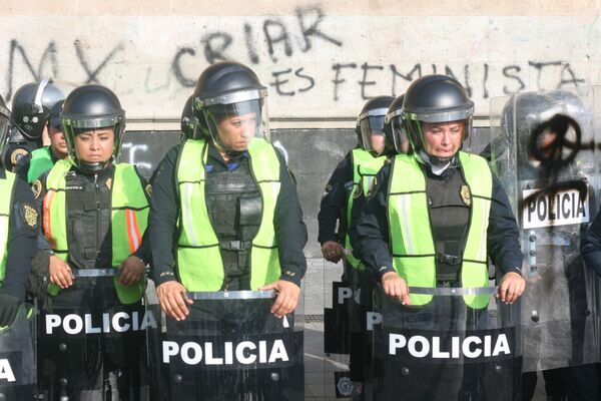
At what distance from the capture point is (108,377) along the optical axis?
203 inches

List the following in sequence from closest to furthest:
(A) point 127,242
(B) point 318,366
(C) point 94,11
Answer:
(A) point 127,242 → (B) point 318,366 → (C) point 94,11

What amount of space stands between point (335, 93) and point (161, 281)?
8.24 metres

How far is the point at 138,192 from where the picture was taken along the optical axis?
5457mm

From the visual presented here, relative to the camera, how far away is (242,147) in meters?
4.69

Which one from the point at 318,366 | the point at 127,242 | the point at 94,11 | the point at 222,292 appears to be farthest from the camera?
the point at 94,11

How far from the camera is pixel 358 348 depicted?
20.6 feet

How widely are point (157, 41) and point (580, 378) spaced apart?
25.1 feet

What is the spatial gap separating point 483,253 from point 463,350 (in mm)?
566

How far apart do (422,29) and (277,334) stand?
870 centimetres

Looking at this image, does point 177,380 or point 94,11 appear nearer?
point 177,380

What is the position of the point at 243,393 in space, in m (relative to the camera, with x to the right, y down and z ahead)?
(-0.22, 0.75, 4.19)

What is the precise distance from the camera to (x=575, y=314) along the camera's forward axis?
5625mm

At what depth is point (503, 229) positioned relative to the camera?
15.5ft

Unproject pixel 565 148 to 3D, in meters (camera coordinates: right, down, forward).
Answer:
(1.42, -0.28, 5.75)

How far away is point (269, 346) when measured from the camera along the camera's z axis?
13.9ft

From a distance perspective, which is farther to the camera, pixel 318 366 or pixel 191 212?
pixel 318 366

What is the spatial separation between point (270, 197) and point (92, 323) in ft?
3.82

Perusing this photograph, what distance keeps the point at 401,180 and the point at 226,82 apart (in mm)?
870

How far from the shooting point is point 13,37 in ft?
39.5

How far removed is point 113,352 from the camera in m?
5.19

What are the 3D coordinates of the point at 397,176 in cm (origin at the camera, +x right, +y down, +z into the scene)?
(42, -10, 472)

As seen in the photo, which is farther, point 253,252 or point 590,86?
point 590,86
